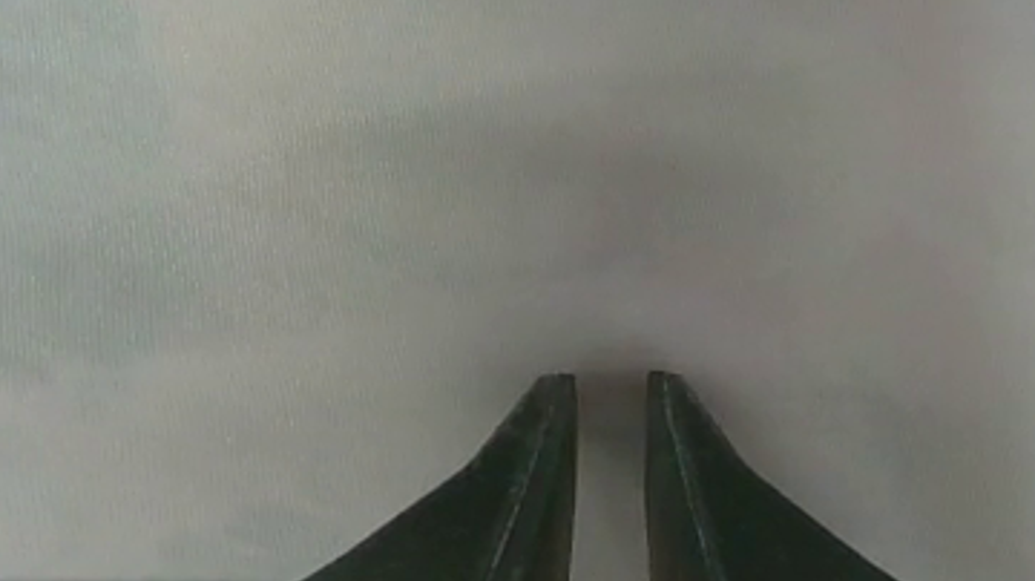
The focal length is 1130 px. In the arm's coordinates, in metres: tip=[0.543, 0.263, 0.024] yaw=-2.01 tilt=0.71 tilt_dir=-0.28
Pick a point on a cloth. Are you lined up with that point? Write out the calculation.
Cloth: at (294, 4)
Going straight down, the gripper lands at: (614, 389)
Error right in the picture ~ -0.042 m
Error up in the picture ~ 0.051 m
Picture right, in the arm's axes = (cos(yaw), sin(yaw)) = (cos(-2.01), sin(-2.01)) = (-0.425, -0.905)
Picture up, in the arm's axes = (-sin(yaw), cos(yaw)) = (0.905, -0.425)
Move = error right * picture right + error up * picture up = -0.042 * (-0.425, -0.905) + 0.051 * (0.905, -0.425) = (0.064, 0.016) m
New position = tip + move = (0.543, 0.263) + (0.064, 0.016) = (0.607, 0.279) m
Distance to move = sqrt(0.064**2 + 0.016**2) = 0.066 m
Lined up (within 0.02 m)? 0.066 >= 0.02, so no
